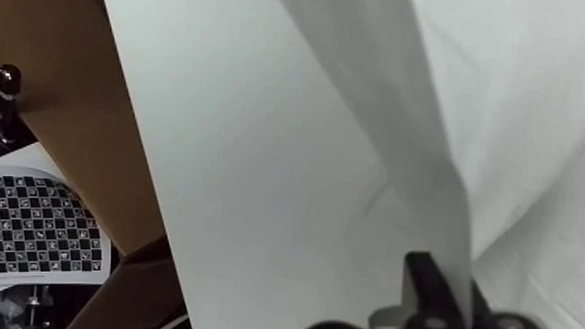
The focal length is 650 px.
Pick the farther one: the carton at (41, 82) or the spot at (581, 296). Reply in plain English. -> The carton at (41, 82) is more distant.
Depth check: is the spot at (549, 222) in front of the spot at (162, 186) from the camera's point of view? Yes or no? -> Yes
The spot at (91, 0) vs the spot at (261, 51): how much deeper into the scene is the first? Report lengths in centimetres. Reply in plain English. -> It's 81.6 centimeters farther away.
